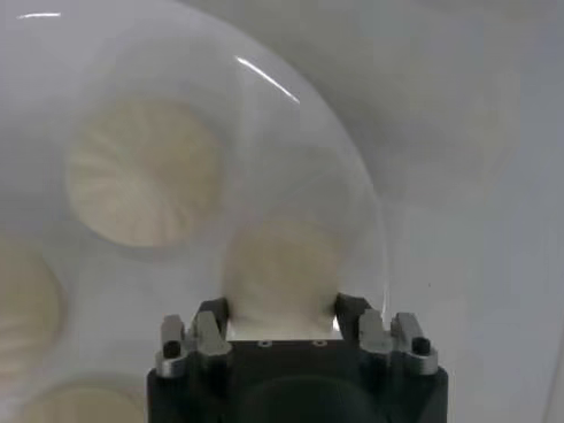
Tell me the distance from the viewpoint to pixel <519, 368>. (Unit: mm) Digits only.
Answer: 307
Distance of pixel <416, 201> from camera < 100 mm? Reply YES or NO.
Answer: NO
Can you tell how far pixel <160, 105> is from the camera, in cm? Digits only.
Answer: 19.8
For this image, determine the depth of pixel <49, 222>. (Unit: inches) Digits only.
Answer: 7.7
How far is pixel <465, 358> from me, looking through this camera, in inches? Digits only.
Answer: 11.4
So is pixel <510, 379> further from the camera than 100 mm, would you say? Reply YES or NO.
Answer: YES
